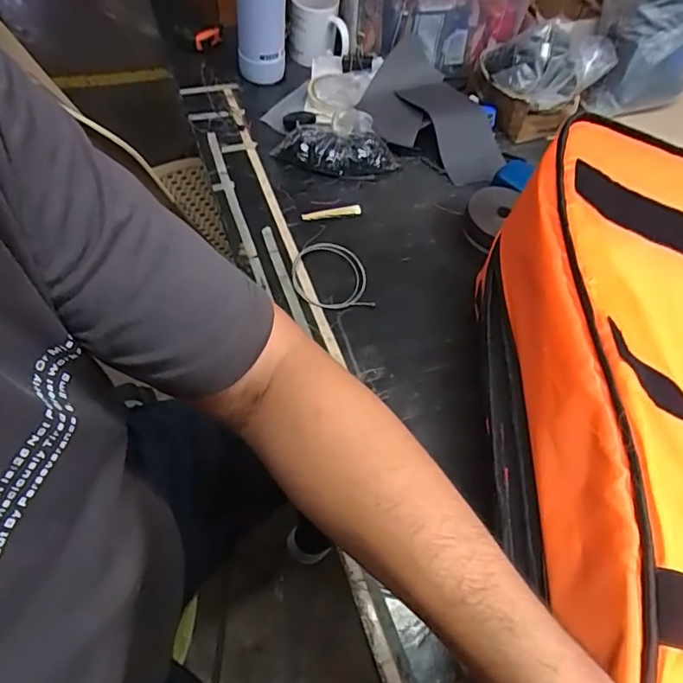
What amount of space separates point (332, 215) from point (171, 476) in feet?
1.305

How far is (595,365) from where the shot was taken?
1.178 feet

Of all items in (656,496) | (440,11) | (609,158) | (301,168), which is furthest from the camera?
(440,11)

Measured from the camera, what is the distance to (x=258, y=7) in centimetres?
80.5

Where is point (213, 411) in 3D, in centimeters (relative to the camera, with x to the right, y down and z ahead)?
(-8.0, 4.4, 33.2)

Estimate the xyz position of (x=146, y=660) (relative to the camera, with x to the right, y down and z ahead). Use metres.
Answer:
(-0.136, 0.223, 0.368)

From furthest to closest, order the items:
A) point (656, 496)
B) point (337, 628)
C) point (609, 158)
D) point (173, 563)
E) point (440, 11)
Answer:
point (337, 628) → point (440, 11) → point (609, 158) → point (173, 563) → point (656, 496)

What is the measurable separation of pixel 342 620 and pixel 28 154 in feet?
3.687

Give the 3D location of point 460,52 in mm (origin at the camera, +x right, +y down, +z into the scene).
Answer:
(204, -497, 905)

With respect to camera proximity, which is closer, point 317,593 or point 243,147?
point 243,147

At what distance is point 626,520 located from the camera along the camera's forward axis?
1.006 feet

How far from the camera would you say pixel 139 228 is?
266 millimetres

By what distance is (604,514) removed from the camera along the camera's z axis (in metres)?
0.321

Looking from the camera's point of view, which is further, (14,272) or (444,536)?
(444,536)

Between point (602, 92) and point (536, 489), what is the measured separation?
2.468 ft

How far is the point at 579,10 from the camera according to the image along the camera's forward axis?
936 mm

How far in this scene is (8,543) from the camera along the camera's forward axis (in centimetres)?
25.5

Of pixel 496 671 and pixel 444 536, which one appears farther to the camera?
pixel 444 536

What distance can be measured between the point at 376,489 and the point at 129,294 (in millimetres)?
163

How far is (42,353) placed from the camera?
25.9cm

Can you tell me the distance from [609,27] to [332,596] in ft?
3.903

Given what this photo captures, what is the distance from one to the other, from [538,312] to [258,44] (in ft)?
2.218

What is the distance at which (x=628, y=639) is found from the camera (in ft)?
0.920
